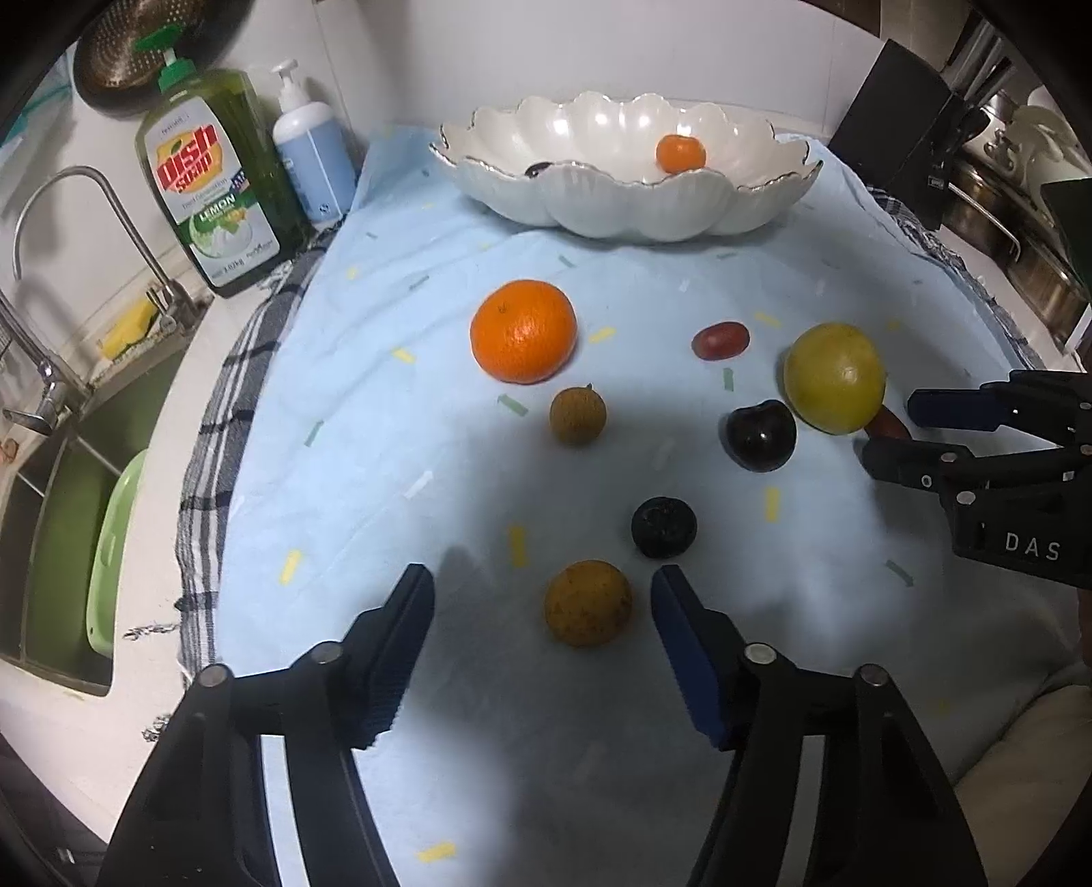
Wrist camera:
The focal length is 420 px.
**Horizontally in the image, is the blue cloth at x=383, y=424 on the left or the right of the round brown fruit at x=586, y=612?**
left

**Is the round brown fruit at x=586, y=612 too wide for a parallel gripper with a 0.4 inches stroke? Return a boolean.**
true

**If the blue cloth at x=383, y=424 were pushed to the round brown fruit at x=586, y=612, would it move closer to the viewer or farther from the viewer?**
closer

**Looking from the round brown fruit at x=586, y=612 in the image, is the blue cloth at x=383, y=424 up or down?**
up

